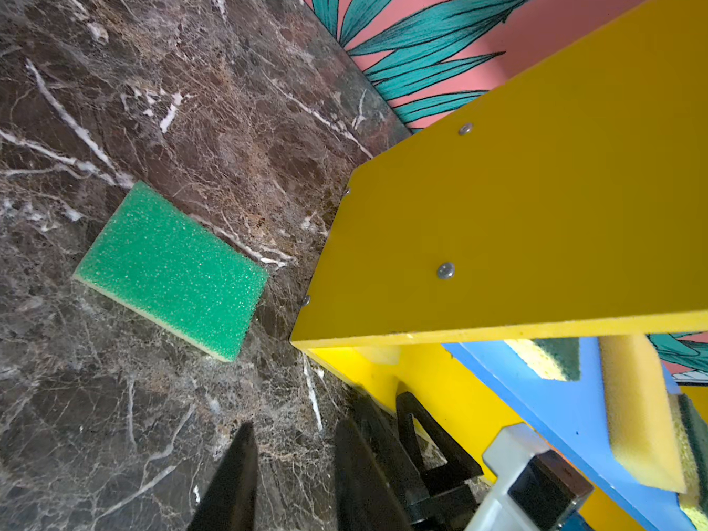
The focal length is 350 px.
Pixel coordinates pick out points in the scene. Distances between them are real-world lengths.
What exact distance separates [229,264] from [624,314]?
21.4 cm

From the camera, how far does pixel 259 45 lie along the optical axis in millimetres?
338

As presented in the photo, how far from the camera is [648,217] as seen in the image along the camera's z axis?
0.17 meters

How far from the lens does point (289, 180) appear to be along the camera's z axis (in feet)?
1.09

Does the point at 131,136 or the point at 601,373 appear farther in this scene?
the point at 601,373

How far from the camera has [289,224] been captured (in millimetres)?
324

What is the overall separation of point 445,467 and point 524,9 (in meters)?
0.44

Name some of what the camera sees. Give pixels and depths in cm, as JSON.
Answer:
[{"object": "blue board", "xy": [574, 423], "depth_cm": 29.5}]

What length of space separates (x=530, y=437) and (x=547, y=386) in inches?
1.57

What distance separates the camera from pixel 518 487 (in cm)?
24.1

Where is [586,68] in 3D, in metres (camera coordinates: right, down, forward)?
(0.141, -0.115, 0.240)

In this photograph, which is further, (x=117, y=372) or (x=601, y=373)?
(x=601, y=373)

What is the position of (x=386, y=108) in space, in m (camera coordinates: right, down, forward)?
(0.041, -0.200, 0.483)

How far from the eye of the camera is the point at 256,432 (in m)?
0.26

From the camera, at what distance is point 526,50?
1.459ft

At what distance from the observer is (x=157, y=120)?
247mm

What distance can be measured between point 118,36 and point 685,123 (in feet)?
1.14
